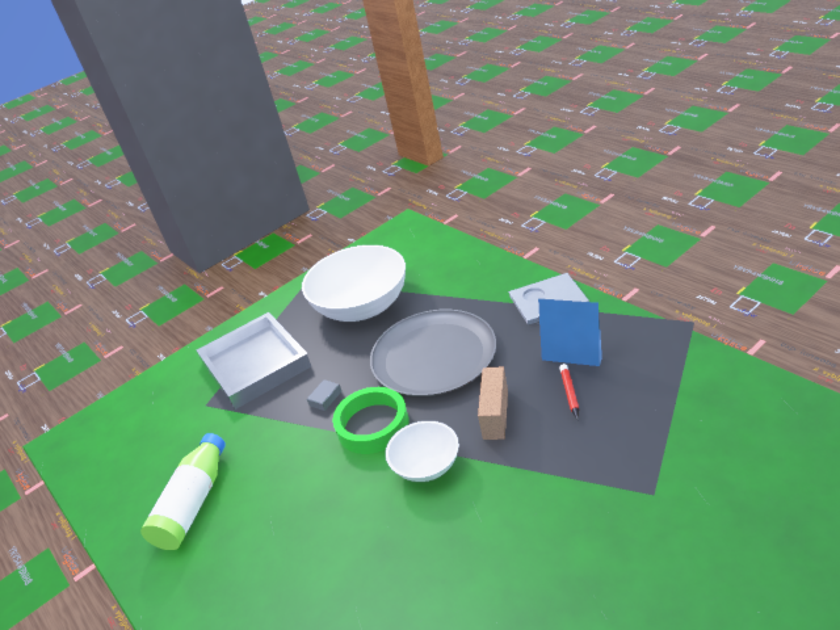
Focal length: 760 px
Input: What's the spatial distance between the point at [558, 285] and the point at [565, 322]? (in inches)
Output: 6.3 inches
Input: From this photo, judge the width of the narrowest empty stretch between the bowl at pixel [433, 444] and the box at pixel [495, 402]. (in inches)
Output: 1.3 inches
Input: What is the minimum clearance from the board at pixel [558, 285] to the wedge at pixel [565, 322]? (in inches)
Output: 2.5 inches
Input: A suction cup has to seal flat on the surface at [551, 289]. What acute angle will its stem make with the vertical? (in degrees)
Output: 1°
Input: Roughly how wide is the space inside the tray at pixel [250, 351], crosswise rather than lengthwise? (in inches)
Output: 4.2 inches
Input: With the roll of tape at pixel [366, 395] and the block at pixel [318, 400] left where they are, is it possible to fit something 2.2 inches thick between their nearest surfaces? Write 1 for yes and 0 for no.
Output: 0
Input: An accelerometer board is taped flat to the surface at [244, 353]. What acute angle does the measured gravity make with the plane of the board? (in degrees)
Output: 90°
